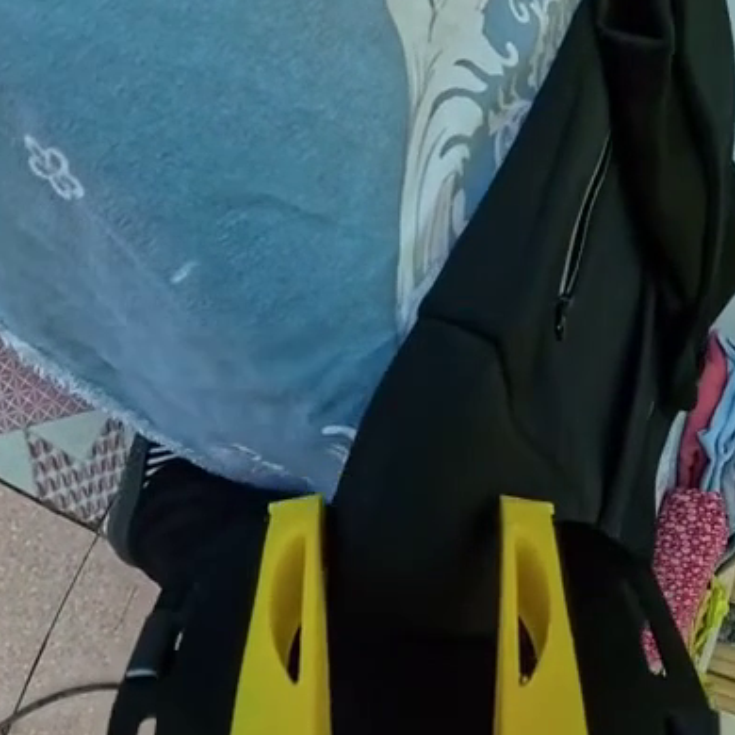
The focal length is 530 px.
Distance from camera: which is greater, the point at (206,119) or the point at (441,164)? -> the point at (441,164)
Distance from camera: which is greater, the point at (402,59) or the point at (138,306)? -> the point at (138,306)
Distance from camera: which is greater, the point at (230,212) or the point at (696,144)? -> the point at (696,144)
How far does the camera sit from the point at (198,264)? -> 15.2 centimetres
The point at (206,119) from the point at (402,59), distance? -> 7.4 centimetres
Not the pixel distance, the real one: how far is the point at (198,264) from the point at (138,306)? -> 5.2 centimetres
